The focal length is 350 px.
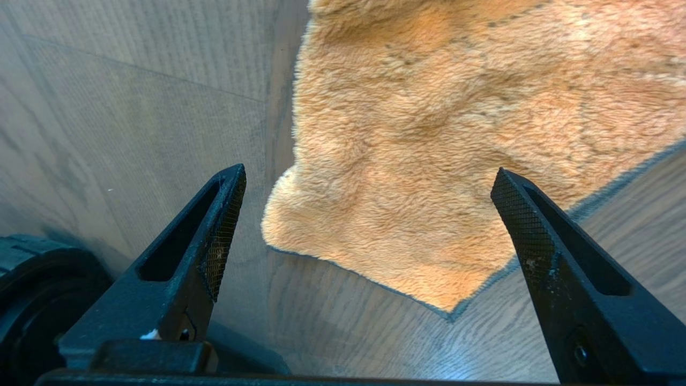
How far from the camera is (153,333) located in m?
0.061

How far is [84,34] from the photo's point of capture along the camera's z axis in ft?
0.573

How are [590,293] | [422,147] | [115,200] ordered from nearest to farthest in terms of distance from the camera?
[590,293], [422,147], [115,200]

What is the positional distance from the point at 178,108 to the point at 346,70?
0.111m

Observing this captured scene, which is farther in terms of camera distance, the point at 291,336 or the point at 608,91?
the point at 291,336

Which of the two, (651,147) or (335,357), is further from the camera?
(335,357)

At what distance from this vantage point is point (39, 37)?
0.184 m

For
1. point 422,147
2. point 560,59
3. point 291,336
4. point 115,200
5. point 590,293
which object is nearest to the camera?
point 590,293

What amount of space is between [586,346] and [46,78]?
0.928 feet

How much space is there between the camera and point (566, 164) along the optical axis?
0.139 metres

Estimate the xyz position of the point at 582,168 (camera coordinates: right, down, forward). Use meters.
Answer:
(0.096, -0.010, 0.139)

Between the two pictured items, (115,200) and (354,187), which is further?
(115,200)

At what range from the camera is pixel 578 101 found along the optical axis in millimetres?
125

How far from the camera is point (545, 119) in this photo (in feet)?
0.431

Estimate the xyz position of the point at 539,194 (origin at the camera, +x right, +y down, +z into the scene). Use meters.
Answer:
(0.055, 0.000, 0.097)

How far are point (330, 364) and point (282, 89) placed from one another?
31.5cm

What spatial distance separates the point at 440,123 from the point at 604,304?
9.3cm

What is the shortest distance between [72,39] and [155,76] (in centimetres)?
4.5

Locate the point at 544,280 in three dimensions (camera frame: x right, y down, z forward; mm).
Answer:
(51, 22, 87)

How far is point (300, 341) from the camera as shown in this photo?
360 mm

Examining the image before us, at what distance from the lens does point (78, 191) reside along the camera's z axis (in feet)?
0.952

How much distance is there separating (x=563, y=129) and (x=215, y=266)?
13.2 centimetres

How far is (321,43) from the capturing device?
0.419 ft
